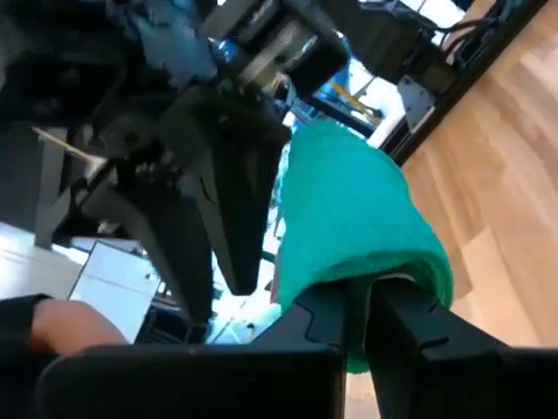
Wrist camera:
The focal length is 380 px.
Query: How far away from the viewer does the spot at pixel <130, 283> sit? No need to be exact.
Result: 164 inches
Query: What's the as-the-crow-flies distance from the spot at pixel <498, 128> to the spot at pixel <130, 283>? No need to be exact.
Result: 168 inches
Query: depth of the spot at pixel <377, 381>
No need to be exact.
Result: 3 inches
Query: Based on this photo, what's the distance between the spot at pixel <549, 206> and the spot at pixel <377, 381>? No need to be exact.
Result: 12 inches
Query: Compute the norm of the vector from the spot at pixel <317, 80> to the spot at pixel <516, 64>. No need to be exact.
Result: 15 inches
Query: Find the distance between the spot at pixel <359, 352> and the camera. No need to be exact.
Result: 4 inches
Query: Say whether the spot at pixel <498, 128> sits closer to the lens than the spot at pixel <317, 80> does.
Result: no
